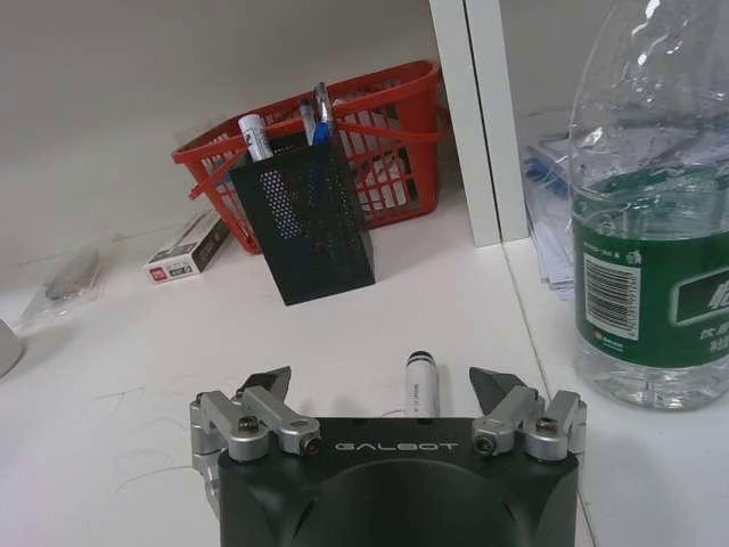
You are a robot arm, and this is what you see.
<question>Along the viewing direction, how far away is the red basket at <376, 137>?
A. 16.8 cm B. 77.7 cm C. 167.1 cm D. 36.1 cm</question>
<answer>D</answer>
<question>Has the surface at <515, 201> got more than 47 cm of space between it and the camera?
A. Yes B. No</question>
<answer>B</answer>
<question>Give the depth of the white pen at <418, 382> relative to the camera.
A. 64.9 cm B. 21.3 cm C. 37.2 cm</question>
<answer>B</answer>
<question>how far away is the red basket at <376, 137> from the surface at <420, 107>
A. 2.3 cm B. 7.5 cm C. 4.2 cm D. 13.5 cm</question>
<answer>C</answer>
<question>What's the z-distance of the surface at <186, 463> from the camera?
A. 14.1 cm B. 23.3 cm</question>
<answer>B</answer>
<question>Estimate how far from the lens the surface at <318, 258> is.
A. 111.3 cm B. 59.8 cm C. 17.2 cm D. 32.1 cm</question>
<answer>D</answer>
